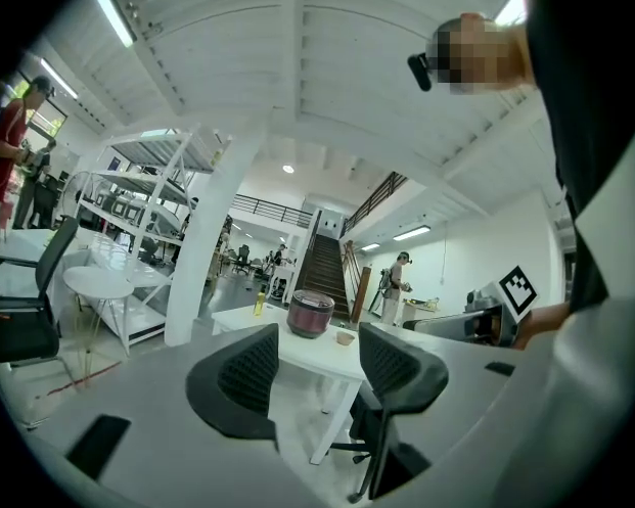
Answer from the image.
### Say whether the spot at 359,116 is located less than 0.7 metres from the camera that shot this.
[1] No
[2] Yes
[1] No

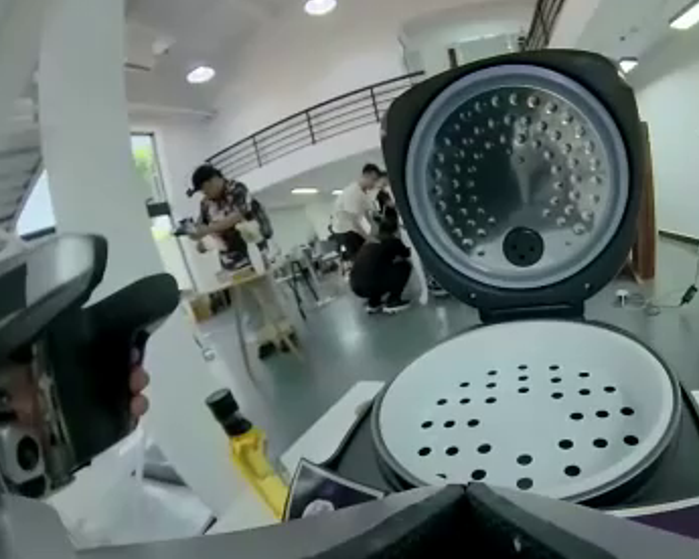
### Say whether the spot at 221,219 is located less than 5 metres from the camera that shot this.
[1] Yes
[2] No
[1] Yes

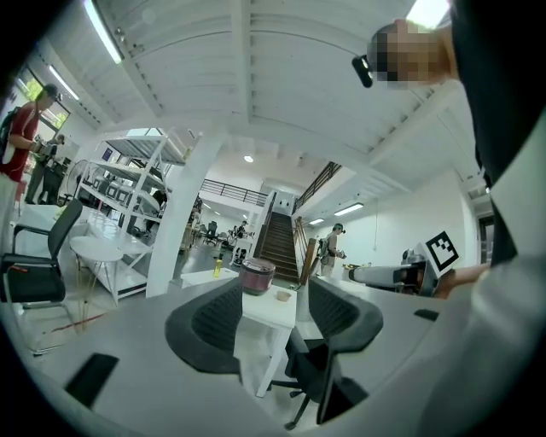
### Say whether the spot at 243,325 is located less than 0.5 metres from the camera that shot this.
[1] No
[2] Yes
[1] No

